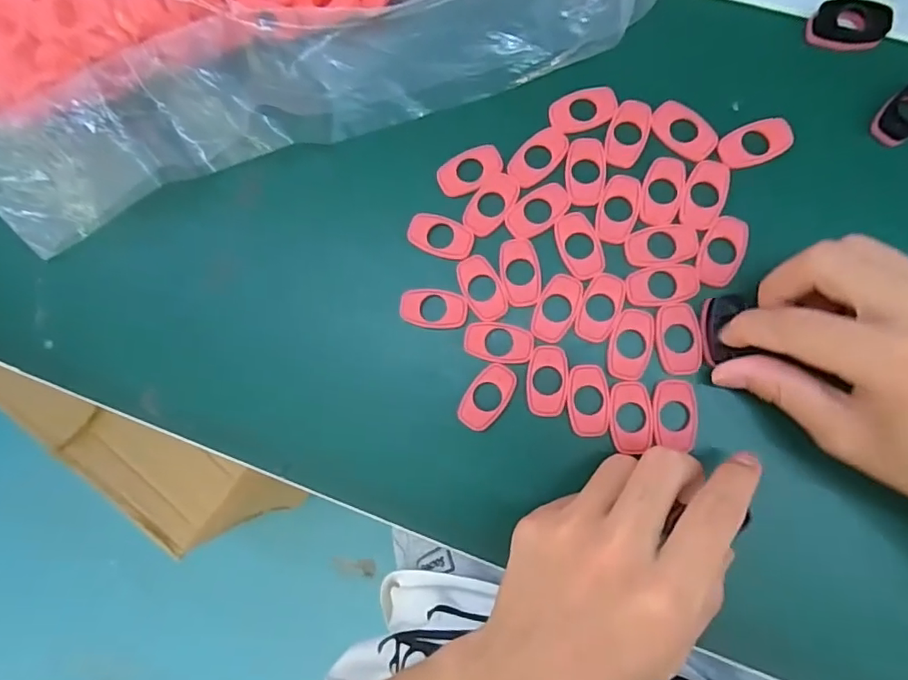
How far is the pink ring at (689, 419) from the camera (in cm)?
24.2
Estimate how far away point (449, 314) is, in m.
0.257
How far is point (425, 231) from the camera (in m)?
0.261
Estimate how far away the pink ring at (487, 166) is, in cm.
26.4
